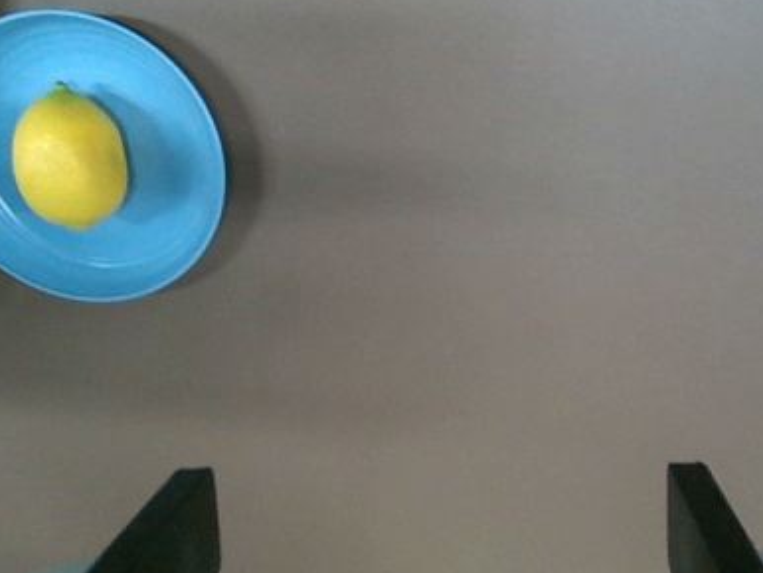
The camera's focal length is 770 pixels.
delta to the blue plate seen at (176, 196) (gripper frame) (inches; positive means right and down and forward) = -7.9, -0.7, 14.1
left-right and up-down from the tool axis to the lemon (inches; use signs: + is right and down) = -9.5, -1.8
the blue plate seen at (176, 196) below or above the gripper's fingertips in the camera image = above
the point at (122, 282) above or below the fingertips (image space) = above
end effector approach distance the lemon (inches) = 11.9
